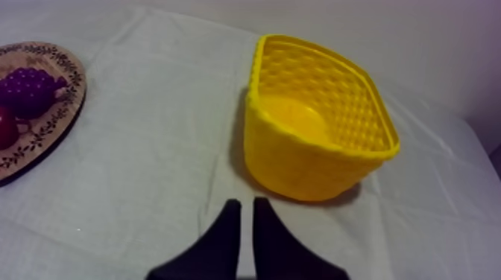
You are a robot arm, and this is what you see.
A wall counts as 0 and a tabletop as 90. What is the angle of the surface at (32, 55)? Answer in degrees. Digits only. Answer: 80
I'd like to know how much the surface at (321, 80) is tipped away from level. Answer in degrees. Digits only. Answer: 81
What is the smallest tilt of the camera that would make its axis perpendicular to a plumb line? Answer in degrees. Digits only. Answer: 44
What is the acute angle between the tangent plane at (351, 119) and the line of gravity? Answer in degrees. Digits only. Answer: 16
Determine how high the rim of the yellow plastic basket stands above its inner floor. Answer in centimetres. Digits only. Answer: 10.5
